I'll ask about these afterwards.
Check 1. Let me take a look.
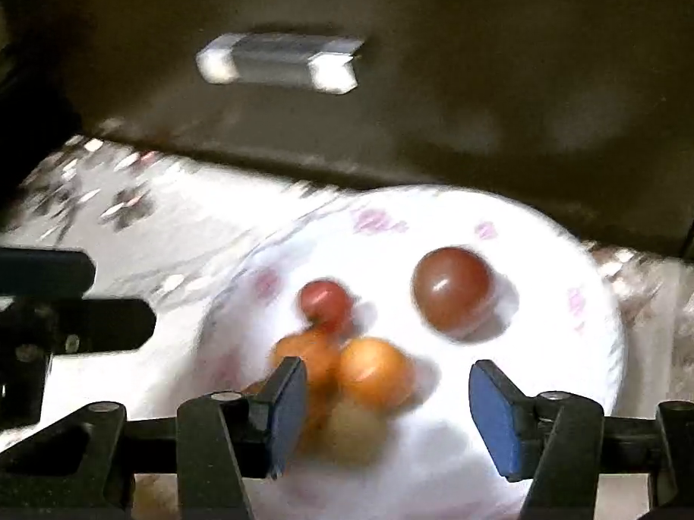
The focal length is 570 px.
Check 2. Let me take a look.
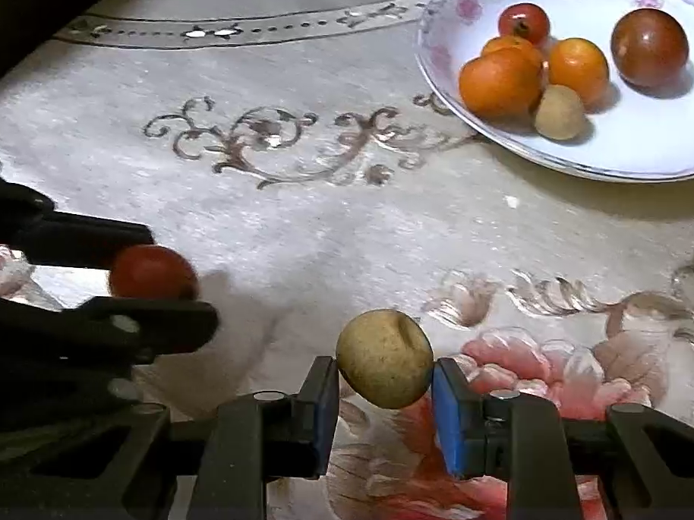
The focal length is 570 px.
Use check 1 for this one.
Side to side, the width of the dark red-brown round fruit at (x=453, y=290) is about thirty-eight millimetres.
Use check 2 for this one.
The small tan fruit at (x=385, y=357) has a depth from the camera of one hundred thirty-nine millimetres.
